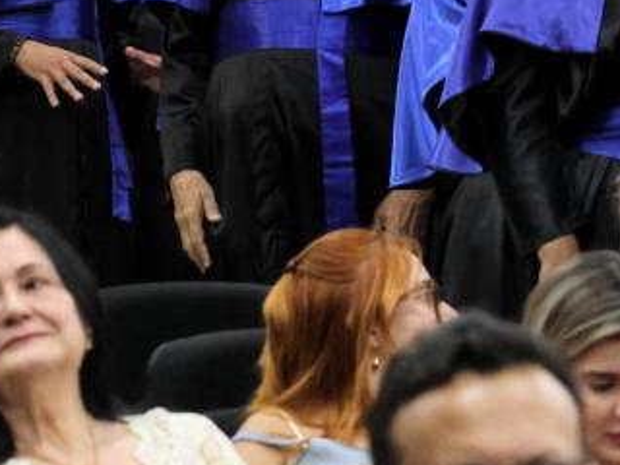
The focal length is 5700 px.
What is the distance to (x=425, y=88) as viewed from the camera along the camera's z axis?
11.1 metres

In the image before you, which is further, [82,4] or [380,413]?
[82,4]

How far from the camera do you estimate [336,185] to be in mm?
12007

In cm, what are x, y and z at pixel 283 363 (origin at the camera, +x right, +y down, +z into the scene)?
(-4, 19, 835)

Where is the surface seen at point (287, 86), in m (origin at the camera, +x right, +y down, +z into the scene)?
(-0.05, -0.31, 11.96)

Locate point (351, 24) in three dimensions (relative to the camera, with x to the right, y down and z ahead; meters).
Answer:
(0.09, -0.44, 12.04)

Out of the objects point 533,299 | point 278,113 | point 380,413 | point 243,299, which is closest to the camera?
point 380,413

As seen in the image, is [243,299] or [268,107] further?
[268,107]

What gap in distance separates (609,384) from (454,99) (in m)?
2.60

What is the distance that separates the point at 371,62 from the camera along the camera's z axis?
39.7 feet

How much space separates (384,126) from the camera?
39.4 ft

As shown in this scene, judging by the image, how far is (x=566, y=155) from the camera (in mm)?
9902

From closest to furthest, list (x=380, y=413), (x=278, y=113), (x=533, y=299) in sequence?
(x=380, y=413), (x=533, y=299), (x=278, y=113)

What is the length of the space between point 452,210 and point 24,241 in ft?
11.1

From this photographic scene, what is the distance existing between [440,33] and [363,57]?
1.01 metres

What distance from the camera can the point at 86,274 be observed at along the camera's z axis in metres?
7.66

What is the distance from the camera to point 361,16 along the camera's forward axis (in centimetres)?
1207

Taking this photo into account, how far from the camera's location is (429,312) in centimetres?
833

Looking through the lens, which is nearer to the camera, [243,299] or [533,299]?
[533,299]

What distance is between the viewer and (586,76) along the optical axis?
9.80 m

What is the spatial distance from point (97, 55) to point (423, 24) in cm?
174

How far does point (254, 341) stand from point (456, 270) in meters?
1.73

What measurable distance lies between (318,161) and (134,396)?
89.5 inches
